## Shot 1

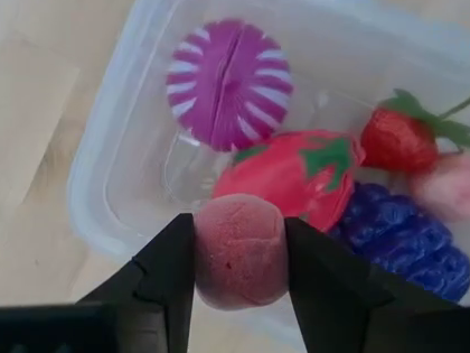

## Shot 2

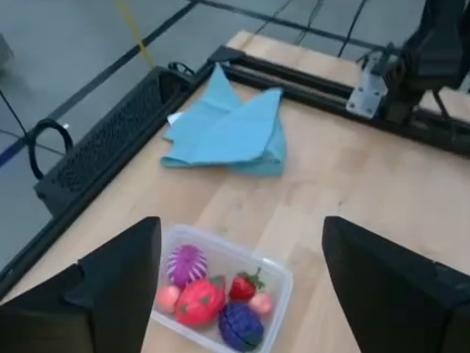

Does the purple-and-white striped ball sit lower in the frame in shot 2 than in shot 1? Yes
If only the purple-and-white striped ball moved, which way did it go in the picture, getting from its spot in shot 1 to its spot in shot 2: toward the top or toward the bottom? Toward the bottom
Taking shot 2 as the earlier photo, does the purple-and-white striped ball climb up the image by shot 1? Yes
